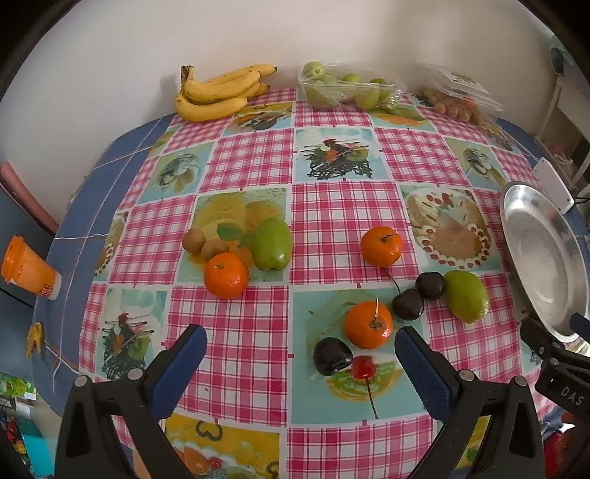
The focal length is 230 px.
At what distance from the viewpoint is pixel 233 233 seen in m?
0.23

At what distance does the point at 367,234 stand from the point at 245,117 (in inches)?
12.88

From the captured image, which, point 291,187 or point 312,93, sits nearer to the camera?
point 291,187

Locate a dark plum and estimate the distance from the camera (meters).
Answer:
(331, 356), 0.150 meters

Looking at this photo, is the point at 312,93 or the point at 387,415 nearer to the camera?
the point at 387,415

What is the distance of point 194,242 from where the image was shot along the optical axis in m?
0.21

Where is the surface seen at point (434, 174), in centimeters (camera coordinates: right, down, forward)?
(18.0, -11.3, 24.6)

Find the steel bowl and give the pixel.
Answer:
(531, 254)

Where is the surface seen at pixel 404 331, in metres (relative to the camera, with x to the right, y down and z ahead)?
(0.049, 0.033, 0.093)

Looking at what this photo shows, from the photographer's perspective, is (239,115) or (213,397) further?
(239,115)

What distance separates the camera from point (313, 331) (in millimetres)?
179

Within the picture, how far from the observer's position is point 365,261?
0.20 m

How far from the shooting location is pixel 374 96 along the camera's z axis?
288 mm

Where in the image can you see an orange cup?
(28,269)

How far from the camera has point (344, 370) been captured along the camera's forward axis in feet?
0.53

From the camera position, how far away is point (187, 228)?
0.24 m

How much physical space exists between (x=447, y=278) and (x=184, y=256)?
0.26 metres

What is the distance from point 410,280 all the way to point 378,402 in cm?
11.1

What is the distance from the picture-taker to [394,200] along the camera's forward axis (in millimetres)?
229

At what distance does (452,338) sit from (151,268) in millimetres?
319
